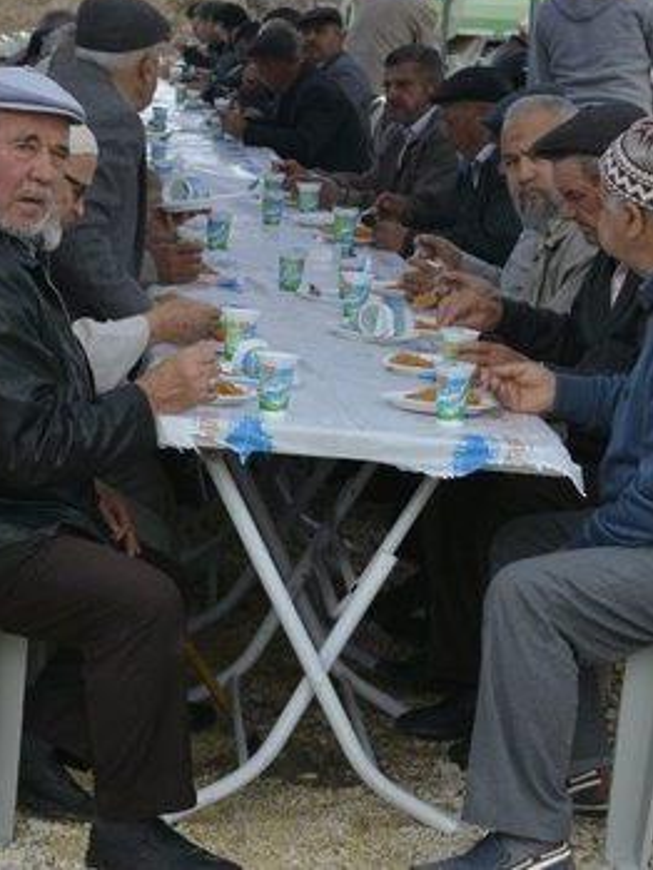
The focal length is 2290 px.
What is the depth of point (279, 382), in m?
4.098
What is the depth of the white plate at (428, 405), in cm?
424.8
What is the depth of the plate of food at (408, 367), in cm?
463.5
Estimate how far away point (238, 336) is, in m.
4.520
